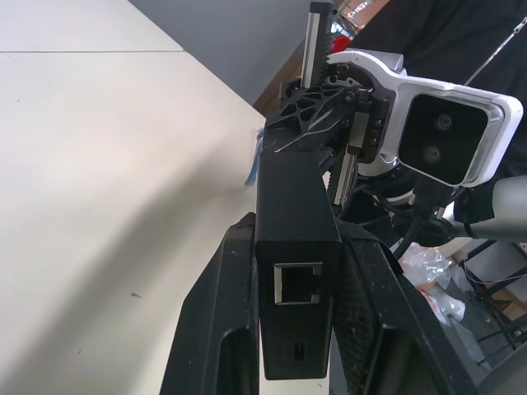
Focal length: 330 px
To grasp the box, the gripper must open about 0.7 in.
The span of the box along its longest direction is 2.6 in.
